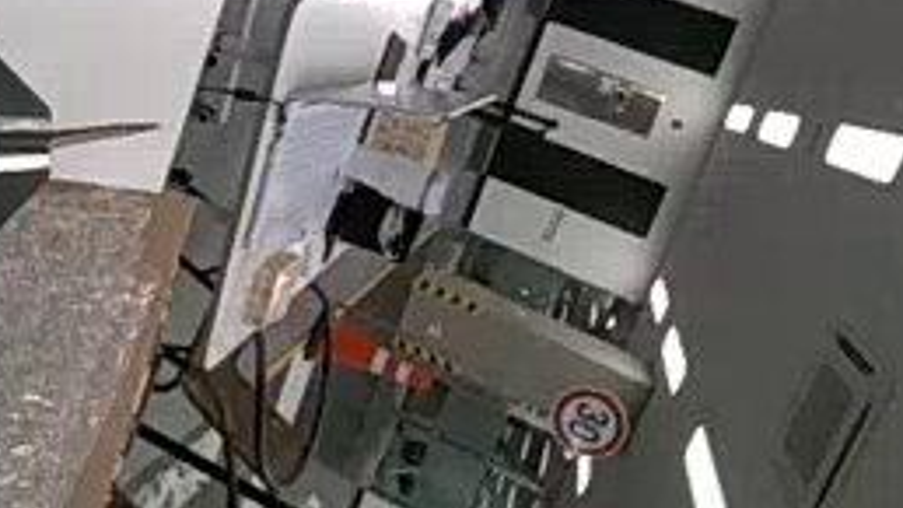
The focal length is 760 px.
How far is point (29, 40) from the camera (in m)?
0.42
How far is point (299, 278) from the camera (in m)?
1.35
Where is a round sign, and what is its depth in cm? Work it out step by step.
Pixel: (586, 411)
Endpoints: (554, 423), (624, 423)
Size in the image = 624 - 554 = 70 px
True size ≈ 41.9 cm
Depth = focal length × true size / size in the image = 760 × 41.9 / 70 = 454.9 cm
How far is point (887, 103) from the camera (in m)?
4.72
